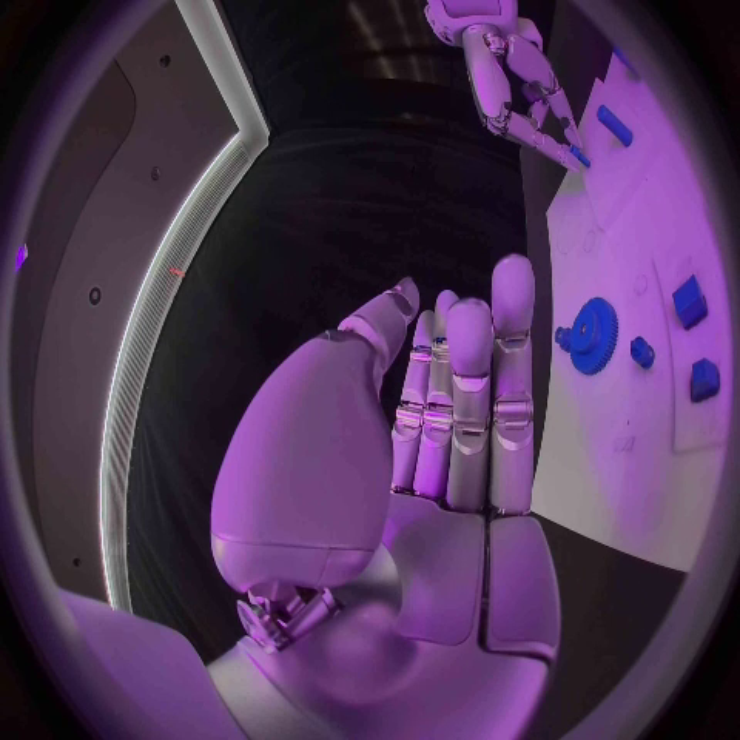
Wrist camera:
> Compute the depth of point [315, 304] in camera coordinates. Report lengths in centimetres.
64 cm
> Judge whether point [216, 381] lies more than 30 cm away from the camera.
Yep
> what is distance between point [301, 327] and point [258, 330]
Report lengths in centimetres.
19 cm
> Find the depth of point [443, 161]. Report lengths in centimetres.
63 cm
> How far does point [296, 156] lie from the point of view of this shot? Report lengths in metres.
0.88 m
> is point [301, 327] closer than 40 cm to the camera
Nope
